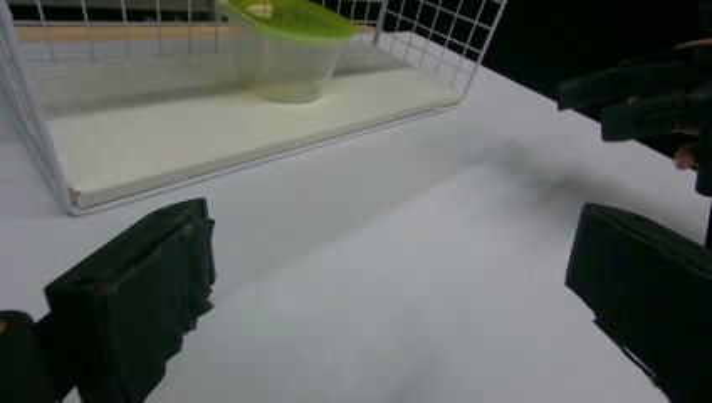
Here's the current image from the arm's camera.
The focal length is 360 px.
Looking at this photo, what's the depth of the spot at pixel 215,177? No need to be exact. 9 inches
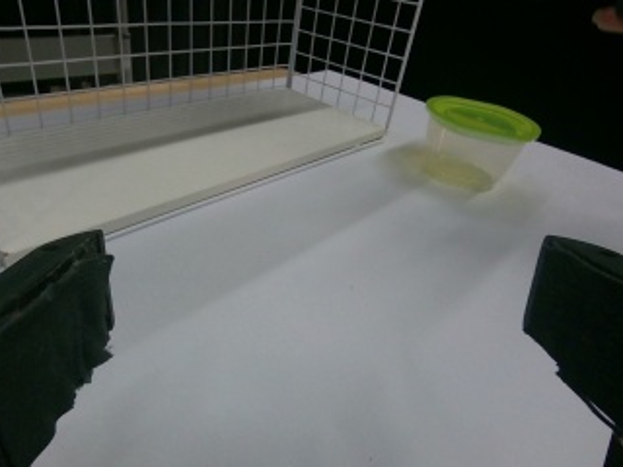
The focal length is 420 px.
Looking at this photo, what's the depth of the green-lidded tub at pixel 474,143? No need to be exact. 15 inches
